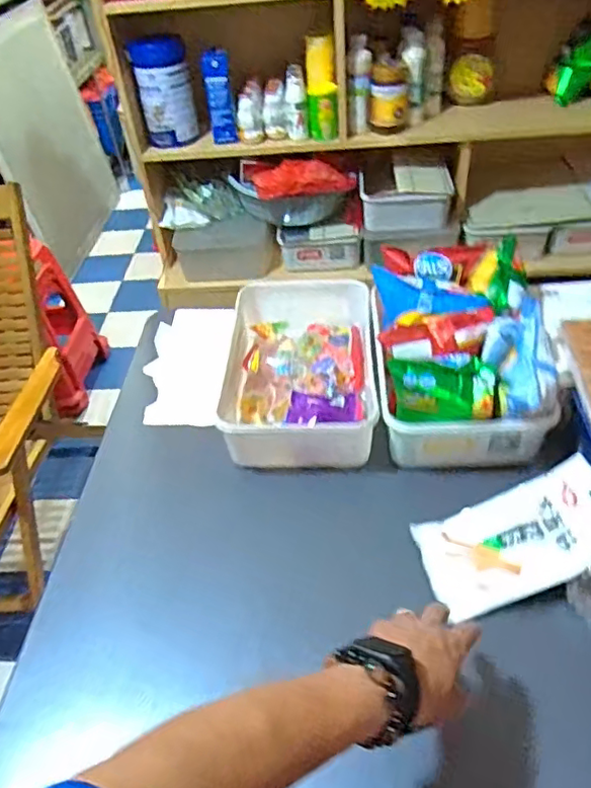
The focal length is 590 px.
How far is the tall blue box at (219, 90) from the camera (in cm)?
141.6
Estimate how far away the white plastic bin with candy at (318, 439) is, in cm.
91.4
